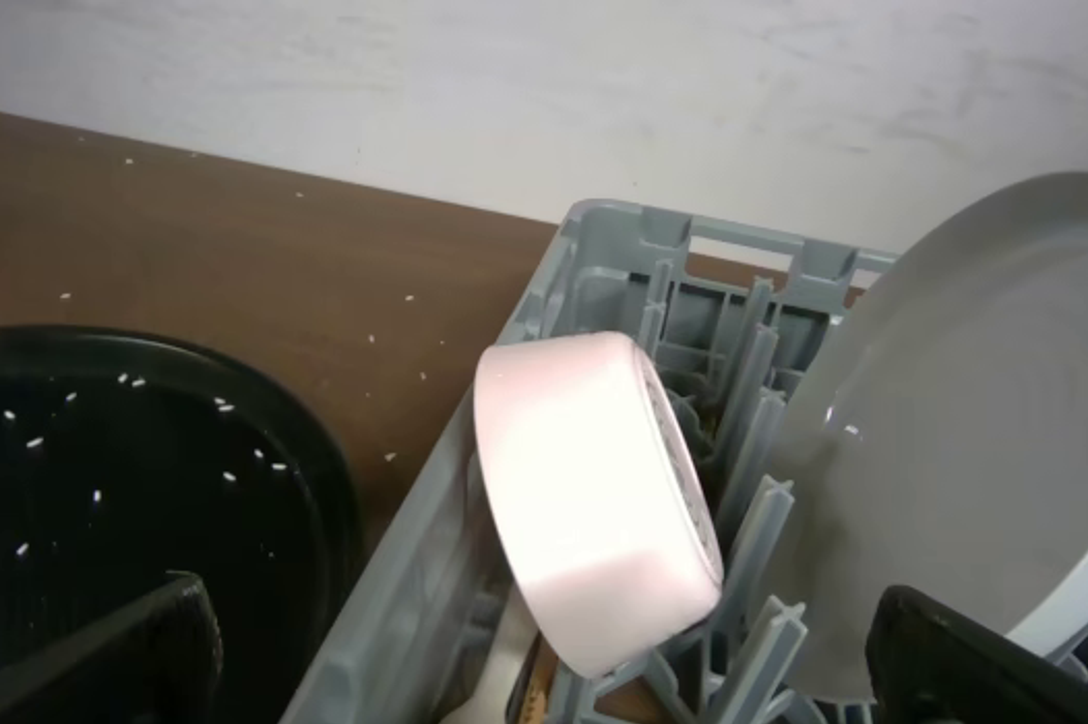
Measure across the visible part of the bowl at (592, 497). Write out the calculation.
True size ≈ 10.3 cm
Edges: (542, 340), (645, 650)
Apparent size = √((645 - 542)² + (650 - 340)²) = 327 px
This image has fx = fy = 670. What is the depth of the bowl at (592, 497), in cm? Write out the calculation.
Distance = focal length × true size / apparent size = 670 × 10.3 / 327 = 21.1 cm
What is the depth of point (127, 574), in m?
0.27
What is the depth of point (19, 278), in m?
0.46
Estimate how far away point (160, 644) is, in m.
0.08
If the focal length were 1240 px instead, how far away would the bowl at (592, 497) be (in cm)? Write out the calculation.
Distance = focal length × true size / apparent size = 1240 × 10.3 / 327 = 39.1 cm
